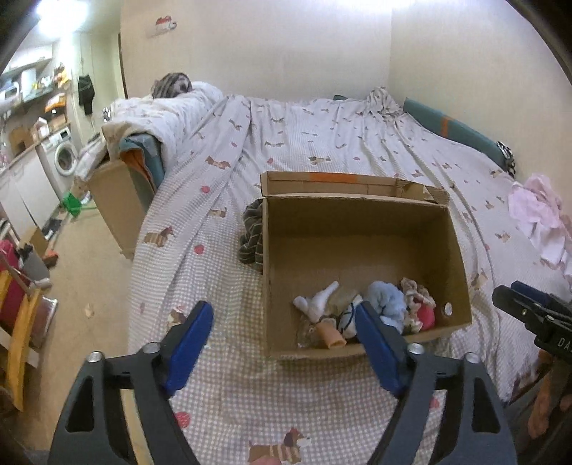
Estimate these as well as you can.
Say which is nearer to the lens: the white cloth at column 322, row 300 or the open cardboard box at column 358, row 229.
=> The white cloth, by the look of it.
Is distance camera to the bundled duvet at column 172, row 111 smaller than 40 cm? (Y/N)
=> N
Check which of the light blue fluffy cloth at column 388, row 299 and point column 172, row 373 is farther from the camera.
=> The light blue fluffy cloth at column 388, row 299 is further away.
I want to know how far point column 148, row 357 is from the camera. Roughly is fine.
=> Close to 6 cm.
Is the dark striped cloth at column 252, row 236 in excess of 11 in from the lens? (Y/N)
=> Y
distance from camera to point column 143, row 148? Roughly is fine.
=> I'd say 40 cm.
